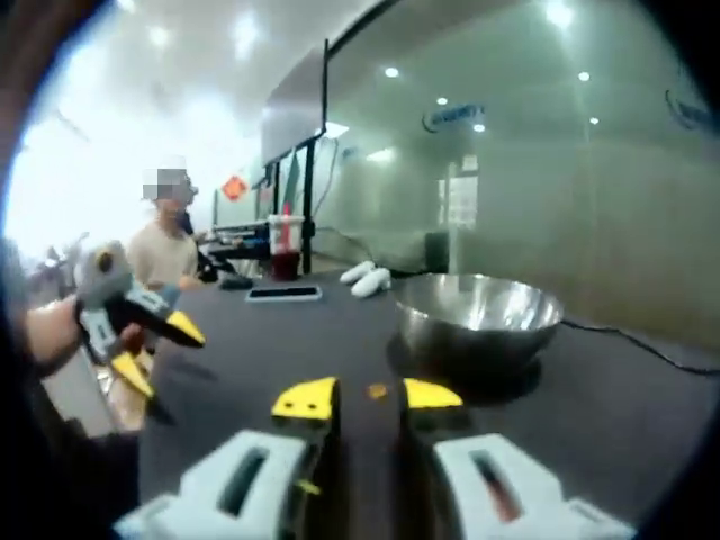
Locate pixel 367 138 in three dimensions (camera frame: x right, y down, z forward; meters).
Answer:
(-0.007, -0.635, 1.001)

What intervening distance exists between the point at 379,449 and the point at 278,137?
3.566 feet

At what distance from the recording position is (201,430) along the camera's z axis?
126mm

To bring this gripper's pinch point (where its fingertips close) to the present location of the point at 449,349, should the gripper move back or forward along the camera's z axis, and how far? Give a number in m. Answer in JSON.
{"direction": "forward", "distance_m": 0.045}

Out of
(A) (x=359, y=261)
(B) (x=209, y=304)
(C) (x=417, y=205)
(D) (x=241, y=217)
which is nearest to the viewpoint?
(B) (x=209, y=304)

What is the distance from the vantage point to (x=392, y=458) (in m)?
0.13

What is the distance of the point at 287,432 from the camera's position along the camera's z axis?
5.5cm

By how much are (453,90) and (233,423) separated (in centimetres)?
94.2

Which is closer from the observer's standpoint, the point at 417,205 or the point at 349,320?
the point at 349,320

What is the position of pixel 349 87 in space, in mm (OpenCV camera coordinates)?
(-114, -1079, 1068)

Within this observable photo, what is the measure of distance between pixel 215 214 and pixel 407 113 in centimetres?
368.2

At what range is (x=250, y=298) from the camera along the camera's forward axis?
0.46 meters

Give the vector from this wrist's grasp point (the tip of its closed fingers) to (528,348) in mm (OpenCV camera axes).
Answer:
(116, 5, 24)

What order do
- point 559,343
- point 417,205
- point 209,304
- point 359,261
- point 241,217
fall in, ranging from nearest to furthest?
point 559,343 < point 209,304 < point 417,205 < point 359,261 < point 241,217

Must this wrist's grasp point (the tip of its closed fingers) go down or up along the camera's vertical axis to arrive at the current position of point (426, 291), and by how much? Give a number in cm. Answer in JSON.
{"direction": "up", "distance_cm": 2.9}

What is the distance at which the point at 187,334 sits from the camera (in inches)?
6.79

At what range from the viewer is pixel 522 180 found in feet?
1.60

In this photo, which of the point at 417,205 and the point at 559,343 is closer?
the point at 559,343

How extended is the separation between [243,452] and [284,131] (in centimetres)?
102.6

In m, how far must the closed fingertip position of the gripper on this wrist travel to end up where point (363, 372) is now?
0.13

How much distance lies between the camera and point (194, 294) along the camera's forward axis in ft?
1.55

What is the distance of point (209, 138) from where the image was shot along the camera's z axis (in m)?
2.62

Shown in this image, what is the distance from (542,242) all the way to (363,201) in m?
0.81

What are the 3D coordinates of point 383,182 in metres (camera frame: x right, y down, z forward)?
(0.061, -0.383, 0.962)

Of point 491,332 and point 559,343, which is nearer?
point 491,332

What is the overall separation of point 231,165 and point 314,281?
3.58m

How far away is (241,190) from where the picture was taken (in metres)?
3.38
